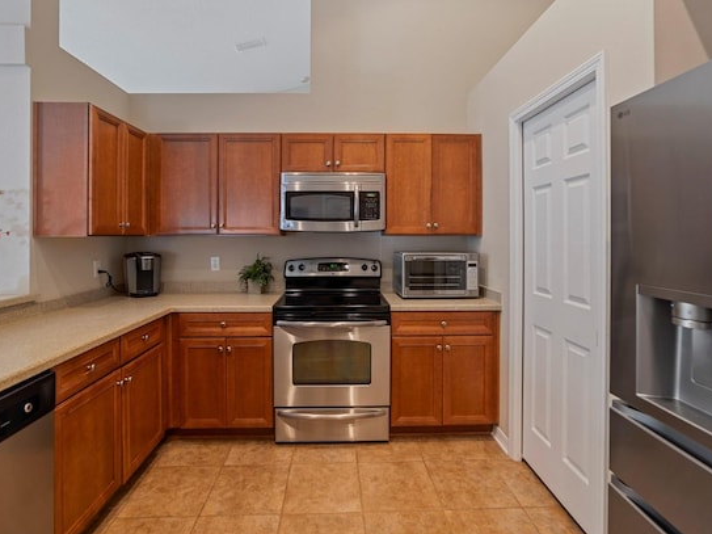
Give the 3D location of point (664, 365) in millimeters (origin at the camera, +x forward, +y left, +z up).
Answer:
(1237, -904, -287)

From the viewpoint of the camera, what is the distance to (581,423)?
200cm

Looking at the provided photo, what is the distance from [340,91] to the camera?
3440 mm

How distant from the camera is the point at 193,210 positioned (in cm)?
317

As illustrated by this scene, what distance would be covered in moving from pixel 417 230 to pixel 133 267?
7.17 feet

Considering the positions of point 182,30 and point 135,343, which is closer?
point 135,343

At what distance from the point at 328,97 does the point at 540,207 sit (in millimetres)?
2014

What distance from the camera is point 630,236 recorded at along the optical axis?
129 cm

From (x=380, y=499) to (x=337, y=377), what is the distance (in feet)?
2.64

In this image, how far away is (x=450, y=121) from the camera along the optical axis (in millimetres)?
3466

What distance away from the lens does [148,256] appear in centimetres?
313

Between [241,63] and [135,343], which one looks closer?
[135,343]

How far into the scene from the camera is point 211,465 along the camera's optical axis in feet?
8.53

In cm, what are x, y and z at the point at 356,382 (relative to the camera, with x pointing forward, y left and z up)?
(285, 0, -78)

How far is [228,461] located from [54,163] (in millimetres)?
2072

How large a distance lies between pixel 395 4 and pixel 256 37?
149 cm

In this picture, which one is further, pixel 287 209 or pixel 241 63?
pixel 241 63

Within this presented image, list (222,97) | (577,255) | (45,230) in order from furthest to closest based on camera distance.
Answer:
(222,97) > (45,230) > (577,255)

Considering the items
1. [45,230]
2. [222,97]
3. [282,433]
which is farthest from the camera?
[222,97]

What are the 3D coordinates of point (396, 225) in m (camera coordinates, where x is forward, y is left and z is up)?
(3.19, -0.31, 0.33)

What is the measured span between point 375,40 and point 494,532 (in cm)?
351

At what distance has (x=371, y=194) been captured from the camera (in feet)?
10.2

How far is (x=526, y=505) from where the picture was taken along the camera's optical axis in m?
2.22
